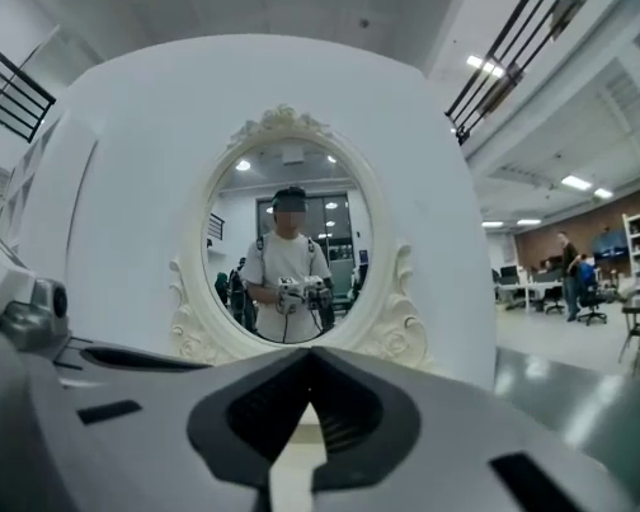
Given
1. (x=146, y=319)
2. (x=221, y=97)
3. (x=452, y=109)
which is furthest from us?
(x=452, y=109)

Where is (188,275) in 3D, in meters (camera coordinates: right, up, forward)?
(-0.327, -0.050, 0.421)

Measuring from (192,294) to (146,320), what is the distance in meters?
0.195

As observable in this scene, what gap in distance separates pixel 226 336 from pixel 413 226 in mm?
553

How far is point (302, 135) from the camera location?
1.584 feet

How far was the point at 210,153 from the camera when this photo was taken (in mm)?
468

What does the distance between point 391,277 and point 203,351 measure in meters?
0.489

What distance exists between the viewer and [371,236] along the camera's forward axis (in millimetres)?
468

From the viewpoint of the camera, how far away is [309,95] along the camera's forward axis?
0.514m

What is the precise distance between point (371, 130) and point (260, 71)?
0.484 metres

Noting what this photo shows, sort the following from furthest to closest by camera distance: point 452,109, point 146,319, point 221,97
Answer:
point 452,109 → point 221,97 → point 146,319

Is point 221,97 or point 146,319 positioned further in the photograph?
point 221,97

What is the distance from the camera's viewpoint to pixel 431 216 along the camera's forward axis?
51.0cm

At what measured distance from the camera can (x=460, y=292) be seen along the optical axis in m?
0.486

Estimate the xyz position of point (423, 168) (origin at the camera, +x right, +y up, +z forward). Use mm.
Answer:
(324, 270, 527)

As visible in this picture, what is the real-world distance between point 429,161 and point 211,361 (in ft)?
2.781

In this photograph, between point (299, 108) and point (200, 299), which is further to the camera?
point (299, 108)

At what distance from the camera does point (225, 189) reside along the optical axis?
485mm

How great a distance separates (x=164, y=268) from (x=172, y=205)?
0.591ft

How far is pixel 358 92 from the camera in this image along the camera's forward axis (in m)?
0.543

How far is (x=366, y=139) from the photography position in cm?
51.3

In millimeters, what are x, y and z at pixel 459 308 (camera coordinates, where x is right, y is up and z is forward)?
(397, -151, 478)

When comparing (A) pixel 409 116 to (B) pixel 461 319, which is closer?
(B) pixel 461 319
